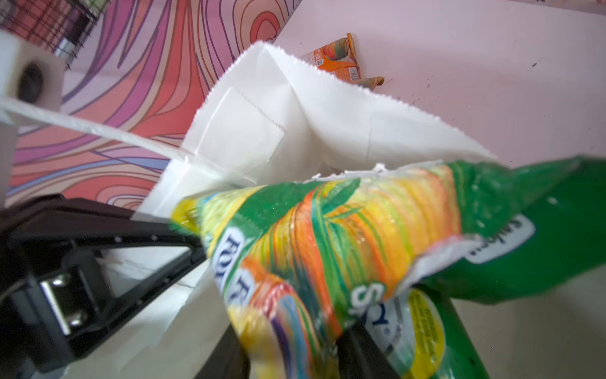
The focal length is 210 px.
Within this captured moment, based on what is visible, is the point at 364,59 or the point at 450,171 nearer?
the point at 450,171

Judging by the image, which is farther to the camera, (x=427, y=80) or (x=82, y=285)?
(x=427, y=80)

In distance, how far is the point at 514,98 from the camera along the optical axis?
0.958 feet

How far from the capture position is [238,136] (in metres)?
0.120

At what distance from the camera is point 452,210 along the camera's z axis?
6.8cm

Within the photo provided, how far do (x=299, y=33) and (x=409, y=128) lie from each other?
1.557 ft

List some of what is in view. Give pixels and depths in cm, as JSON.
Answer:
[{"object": "bag", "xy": [278, 114], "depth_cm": 12.7}, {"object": "green pouch", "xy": [327, 230], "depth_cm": 7.1}]

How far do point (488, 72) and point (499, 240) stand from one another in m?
0.375

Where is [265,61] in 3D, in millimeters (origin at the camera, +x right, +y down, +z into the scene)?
(-12, -58, 103)

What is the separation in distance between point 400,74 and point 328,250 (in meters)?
0.392

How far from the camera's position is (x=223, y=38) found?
461mm

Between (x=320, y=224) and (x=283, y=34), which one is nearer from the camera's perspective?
(x=320, y=224)

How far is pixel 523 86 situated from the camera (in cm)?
29.2

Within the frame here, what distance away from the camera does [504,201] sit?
64 mm

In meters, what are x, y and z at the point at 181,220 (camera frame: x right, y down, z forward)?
(-0.058, 0.016, 0.113)

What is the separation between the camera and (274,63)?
0.343ft

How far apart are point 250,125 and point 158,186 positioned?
57mm

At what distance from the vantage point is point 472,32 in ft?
1.093
